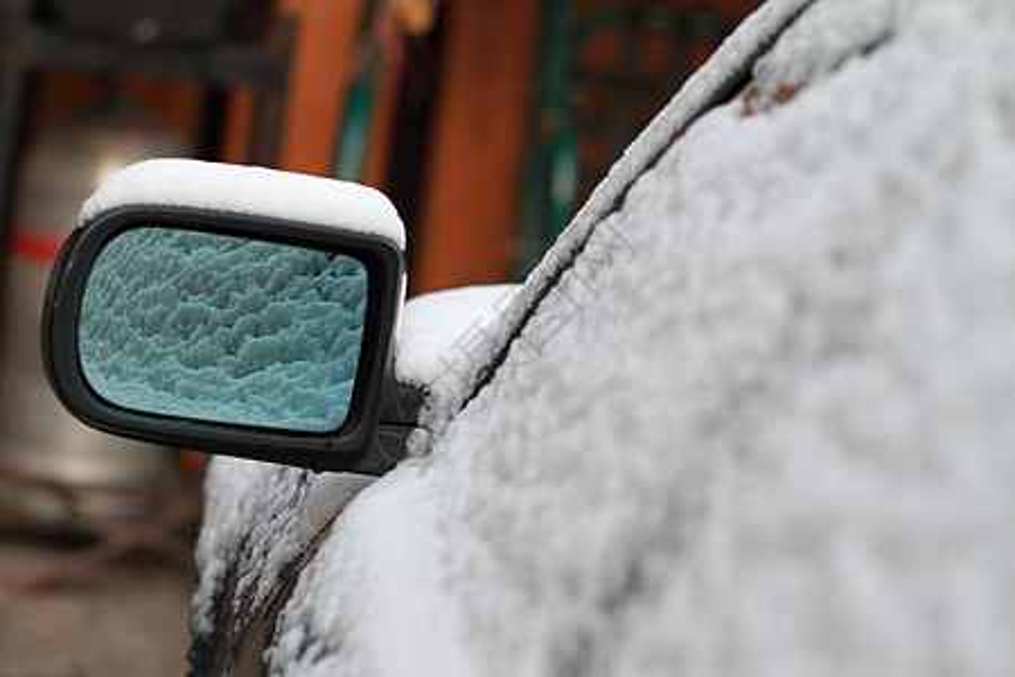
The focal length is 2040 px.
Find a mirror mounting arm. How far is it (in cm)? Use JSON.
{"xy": [391, 427], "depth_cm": 121.6}
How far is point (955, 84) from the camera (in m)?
0.90
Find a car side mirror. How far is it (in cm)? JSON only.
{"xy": [233, 314], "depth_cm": 124.3}
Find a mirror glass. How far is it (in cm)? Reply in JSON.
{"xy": [224, 328], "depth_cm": 124.3}
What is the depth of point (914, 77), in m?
0.92
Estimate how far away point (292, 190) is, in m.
1.19
